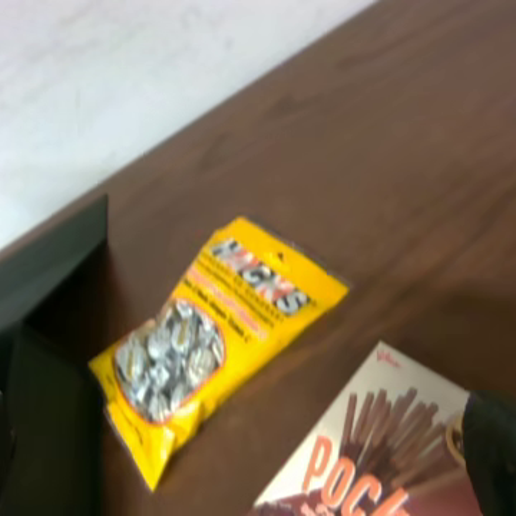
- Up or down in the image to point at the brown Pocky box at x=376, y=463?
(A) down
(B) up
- A
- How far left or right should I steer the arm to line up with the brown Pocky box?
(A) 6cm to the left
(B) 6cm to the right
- B
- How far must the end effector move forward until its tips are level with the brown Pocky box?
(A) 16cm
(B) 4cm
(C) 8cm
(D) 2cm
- C
